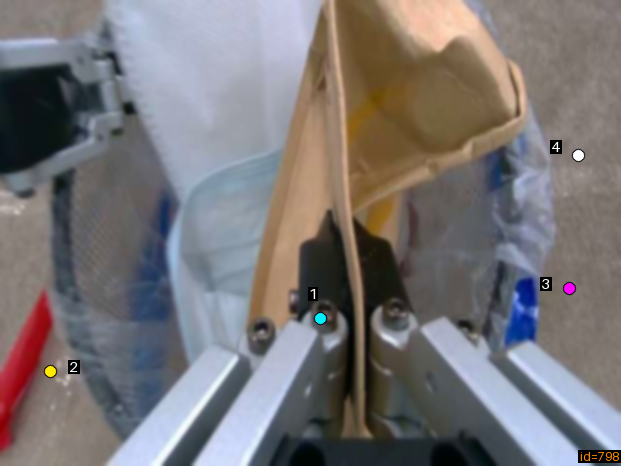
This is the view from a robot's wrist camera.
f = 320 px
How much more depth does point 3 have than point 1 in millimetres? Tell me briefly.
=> In this image, point 3 is behind point 1 by roughly 361 mm.
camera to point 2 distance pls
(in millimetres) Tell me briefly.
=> Seen from the camera, point 2 lies at a depth of 494 mm.
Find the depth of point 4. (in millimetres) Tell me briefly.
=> Seen from the camera, point 4 lies at a depth of 515 mm.
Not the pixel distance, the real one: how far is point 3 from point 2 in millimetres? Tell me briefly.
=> Point 2 lies at a distance from point 3 of about 791 mm.
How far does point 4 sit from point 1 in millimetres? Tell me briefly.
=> A straight line from point 1 to point 4 would be 614 mm long.
